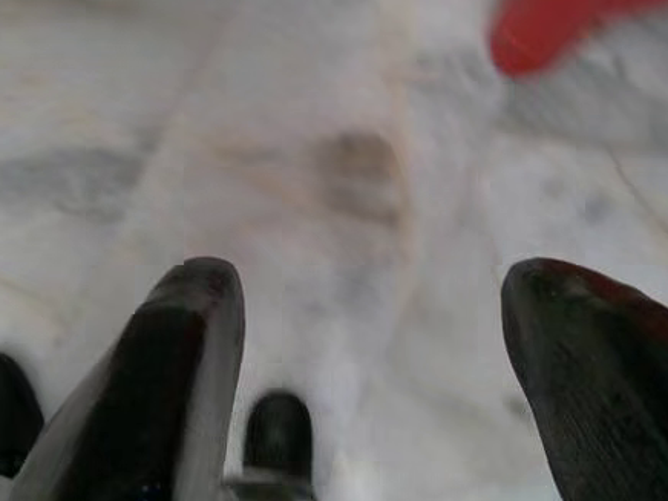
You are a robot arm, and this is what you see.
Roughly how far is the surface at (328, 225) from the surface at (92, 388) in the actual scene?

approximately 609 mm

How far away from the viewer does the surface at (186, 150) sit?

approximately 671 mm

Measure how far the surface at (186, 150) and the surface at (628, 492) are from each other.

approximately 648 mm

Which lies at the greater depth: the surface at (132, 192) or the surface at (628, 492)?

the surface at (132, 192)

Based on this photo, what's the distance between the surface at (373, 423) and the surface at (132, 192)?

approximately 359 mm

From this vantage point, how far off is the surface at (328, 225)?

approximately 669 mm

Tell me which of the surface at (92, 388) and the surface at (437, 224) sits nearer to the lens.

the surface at (92, 388)

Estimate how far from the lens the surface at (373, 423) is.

approximately 653 mm

